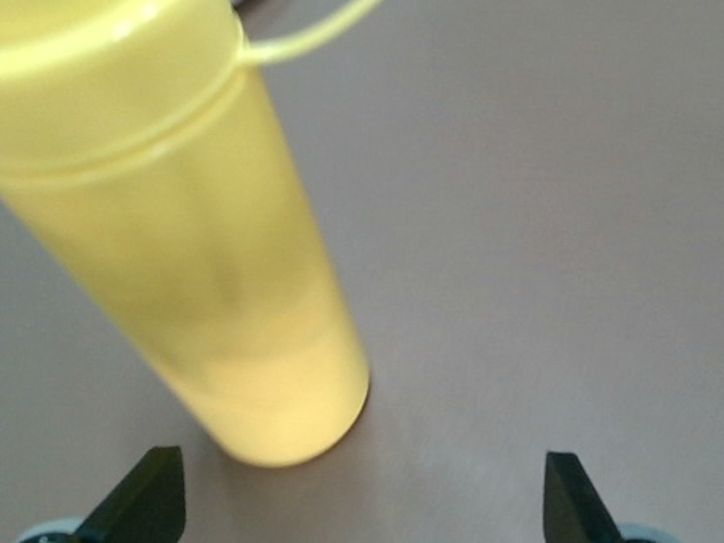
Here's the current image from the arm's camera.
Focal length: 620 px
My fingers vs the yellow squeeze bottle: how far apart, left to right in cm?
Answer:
Should be 4 cm left.
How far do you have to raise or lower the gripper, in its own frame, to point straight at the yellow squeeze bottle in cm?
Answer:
That's 10 cm up, gripper frame.
